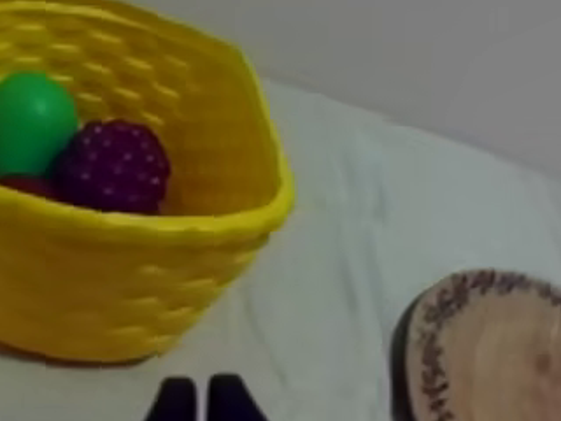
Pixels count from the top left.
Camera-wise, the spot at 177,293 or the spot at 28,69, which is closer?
The spot at 177,293.

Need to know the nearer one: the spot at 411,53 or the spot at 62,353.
The spot at 62,353.

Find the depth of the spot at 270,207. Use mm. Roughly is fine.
Around 285 mm.

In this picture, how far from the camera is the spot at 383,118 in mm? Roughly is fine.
Around 696 mm.

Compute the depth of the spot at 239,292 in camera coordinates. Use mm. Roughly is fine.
Around 415 mm.

